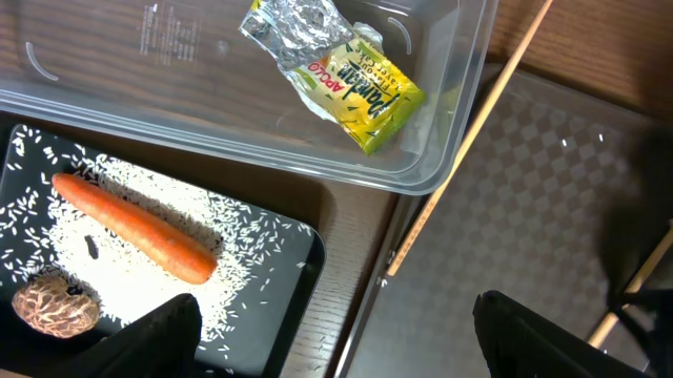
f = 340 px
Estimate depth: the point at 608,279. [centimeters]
about 30.4 centimeters
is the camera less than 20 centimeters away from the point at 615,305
no
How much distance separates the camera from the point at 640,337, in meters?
about 0.280 meters
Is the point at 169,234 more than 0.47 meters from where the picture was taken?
no
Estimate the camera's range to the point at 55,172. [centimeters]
about 26.7 centimeters
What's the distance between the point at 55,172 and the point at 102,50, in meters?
about 0.103 meters
